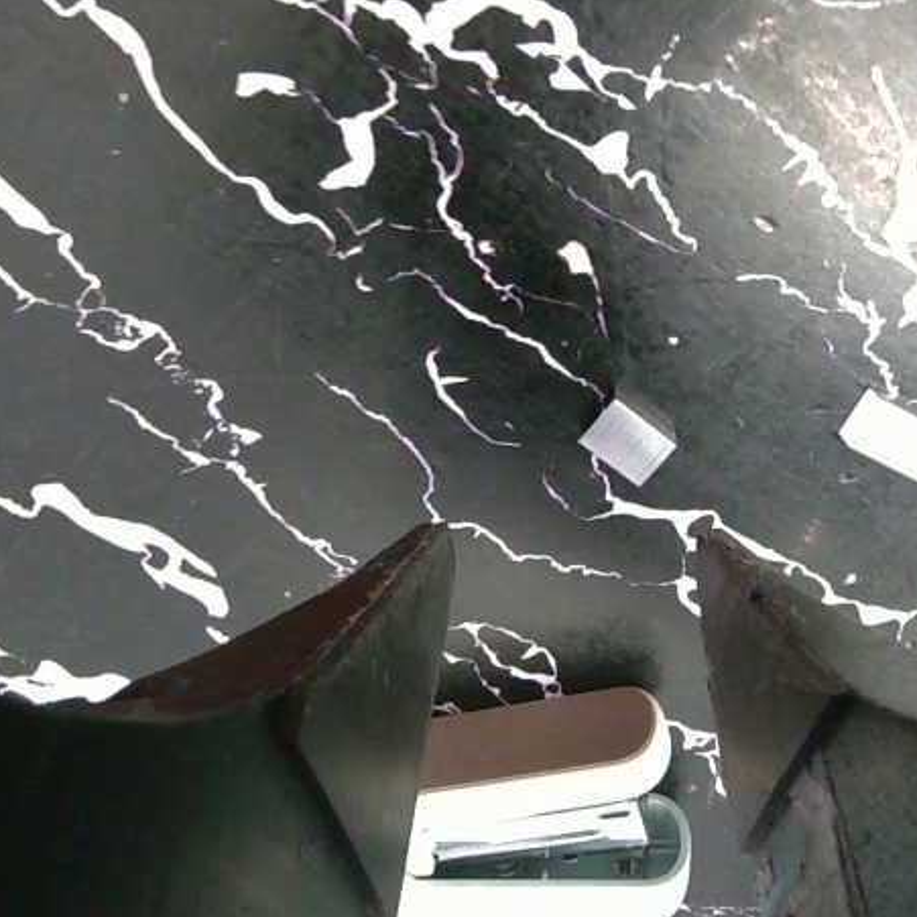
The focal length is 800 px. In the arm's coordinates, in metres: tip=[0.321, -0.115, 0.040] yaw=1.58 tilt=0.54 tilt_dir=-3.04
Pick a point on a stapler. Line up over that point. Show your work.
Stapler: pixel (539, 816)
Spot straight below the gripper: (579, 484)
Offset right in the image ≈ -0.007 m
Offset up in the image ≈ -0.073 m
Image right, in the arm's axes = (cos(yaw), sin(yaw)) = (cos(1.58), sin(1.58)) = (-0.009, 1.000)
Image up, in the arm's axes = (-sin(yaw), cos(yaw)) = (-1.000, -0.009)
Move = offset right × image right + offset up × image up = -0.007 × (-0.009, 1.000) + (-0.073) × (-1.000, -0.009) = (0.073, -0.006) m
Target = tip + move = (0.321, -0.115) + (0.073, -0.006) = (0.394, -0.121) m
Length of the move = √(0.073² + (-0.006)²) = 0.073 m
Lined up before moving (within 0.02 m)? 0.073 ≥ 0.02, so no
